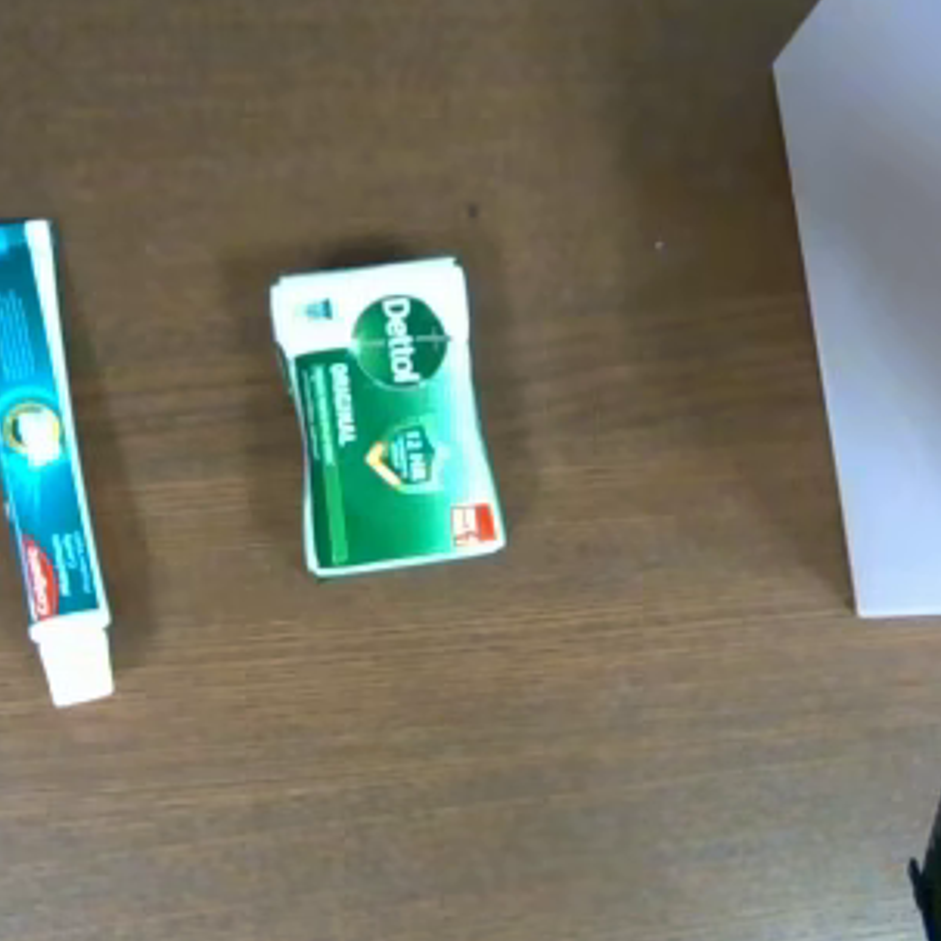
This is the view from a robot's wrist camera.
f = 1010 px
### What would you say the width of the green-and-white Dettol pack is?
About 0.049 m.

